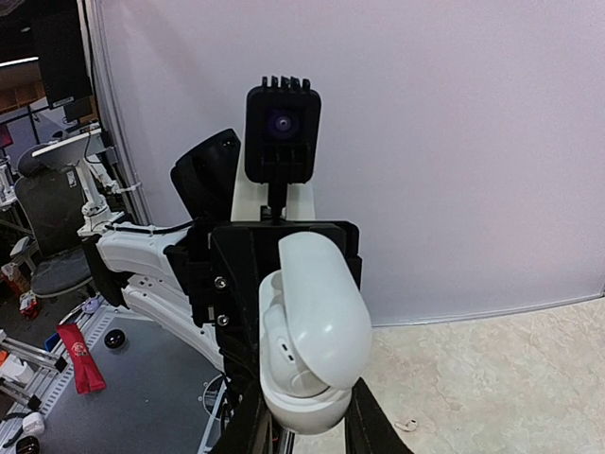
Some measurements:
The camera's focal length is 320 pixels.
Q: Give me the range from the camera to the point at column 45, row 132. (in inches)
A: Approximately 118.3 in.
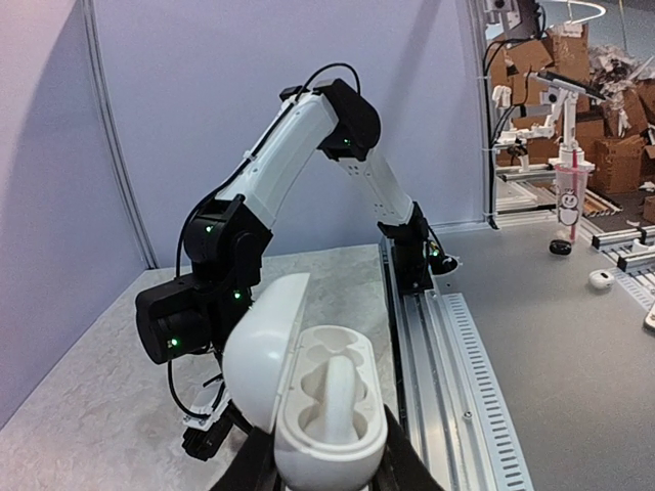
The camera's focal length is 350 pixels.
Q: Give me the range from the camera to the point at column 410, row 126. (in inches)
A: Approximately 31.9 in.
